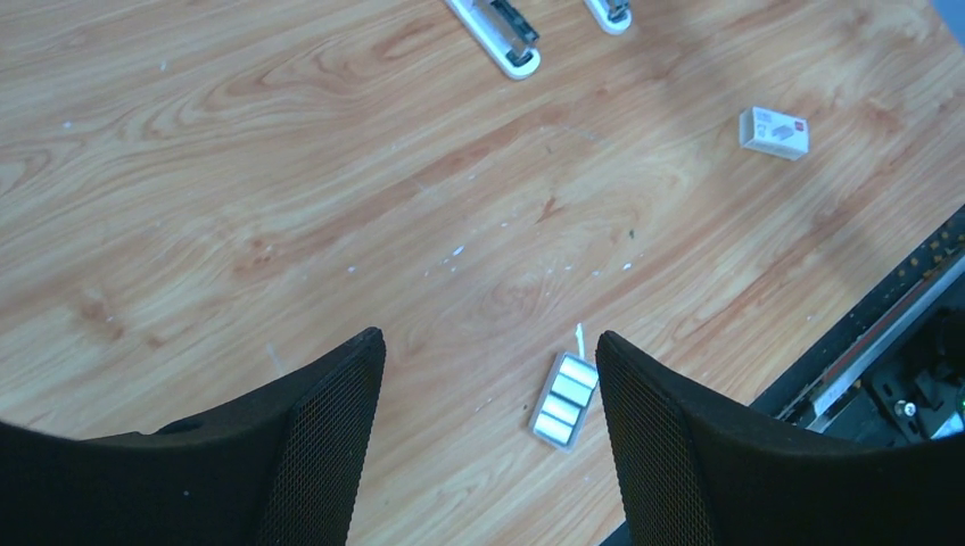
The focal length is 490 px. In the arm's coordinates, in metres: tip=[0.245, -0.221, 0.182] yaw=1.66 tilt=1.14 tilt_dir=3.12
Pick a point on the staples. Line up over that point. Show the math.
Staples: at (565, 400)
Going straight down, the gripper lands at: (426, 373)
Gap right in the picture ≈ 0.090 m
Gap up in the picture ≈ -0.015 m
Picture right, in the arm's axes = (cos(yaw), sin(yaw)) = (cos(1.66), sin(1.66)) = (-0.089, 0.996)
Picture up, in the arm's axes = (-sin(yaw), cos(yaw)) = (-0.996, -0.089)
Move = gap right × picture right + gap up × picture up = 0.090 × (-0.089, 0.996) + (-0.015) × (-0.996, -0.089) = (0.007, 0.091) m
Target = tip + move = (0.245, -0.221) + (0.007, 0.091) = (0.252, -0.130) m
Distance to move = √(0.007² + 0.091²) = 0.091 m
Already lined up (within 0.02 m)? 0.091 ≥ 0.02, so no
